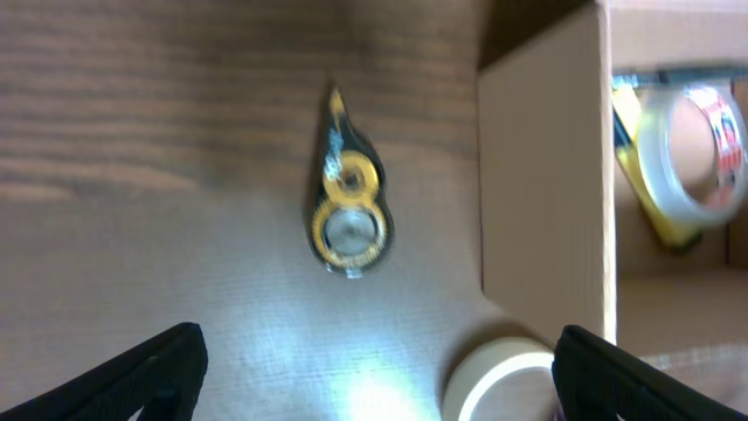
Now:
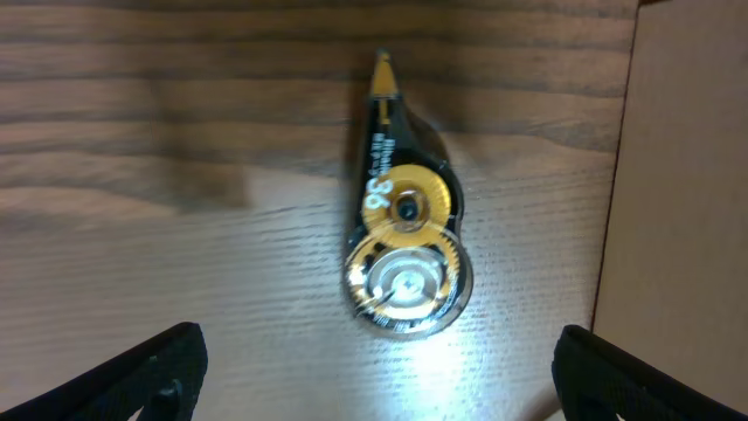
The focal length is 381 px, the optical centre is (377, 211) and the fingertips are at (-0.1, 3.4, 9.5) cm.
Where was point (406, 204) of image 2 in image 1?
[351, 180]
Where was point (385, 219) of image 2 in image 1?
[338, 188]
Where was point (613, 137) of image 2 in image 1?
[474, 150]
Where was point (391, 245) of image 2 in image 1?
[341, 206]
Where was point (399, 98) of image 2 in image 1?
[345, 114]
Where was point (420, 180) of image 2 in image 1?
[359, 164]
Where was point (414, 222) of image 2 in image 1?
[356, 192]
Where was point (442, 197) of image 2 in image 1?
[373, 176]
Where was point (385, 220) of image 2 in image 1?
[338, 189]
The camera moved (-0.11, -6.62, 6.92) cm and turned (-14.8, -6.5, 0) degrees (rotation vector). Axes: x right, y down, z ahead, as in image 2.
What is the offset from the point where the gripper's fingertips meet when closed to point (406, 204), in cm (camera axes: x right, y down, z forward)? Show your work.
In image 1: (351, 180)
Lens distortion: small
Corrected for the turn = (351, 180) rotated by (14.8, 6.5, 0) degrees = (394, 76)
Disparity in y = 76 - 204 = -128 px
Pixels from centre = 76 - 211 = -135 px
Depth = (focal length · move down - pixels from centre · move ahead) / disparity = (381 · (-6.62) - (-135) · 6.92) / (-128) = (-2522.22 - (-934.2)) / (-128) = -1588.02 / (-128) = 12.4 cm
Right of the camera = (x - centre x) · depth / focal length = (406 - 377) · 12.4 / 381 = 0.9 cm
Down from the camera = (y - centre y) · depth / focal length = (204 - 211) · 12.4 / 381 = -0.2 cm
From the fingertips = (right, down, depth) - fingertips = (0.9, -0.2, 12.4) - (-0.1, 3.4, 9.5) = (1.0, -3.6, 2.9) cm
Between the fingers? no
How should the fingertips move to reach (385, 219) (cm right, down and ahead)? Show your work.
In image 1: (338, 188)
Lens distortion: small
Corrected for the turn = (338, 188) rotated by (14.8, 6.5, 0) degrees = (381, 86)
Disparity in y = 86 - 219 = -133 px
Pixels from centre = 86 - 211 = -125 px
Depth = (focal length · move down - pixels from centre · move ahead) / disparity = (381 · (-6.62) - (-125) · 6.92) / (-133) = (-2522.22 - (-865)) / (-133) = -1657.22 / (-133) = 12.5 cm
Right of the camera = (x - centre x) · depth / focal length = (385 - 377) · 12.5 / 381 = 0.3 cm
Down from the camera = (y - centre y) · depth / focal length = (219 - 211) · 12.5 / 381 = 0.3 cm
From the fingertips = (right, down, depth) - fingertips = (0.3, 0.3, 12.5) - (-0.1, 3.4, 9.5) = (0.4, -3.1, 3.0) cm
Between the fingers? no
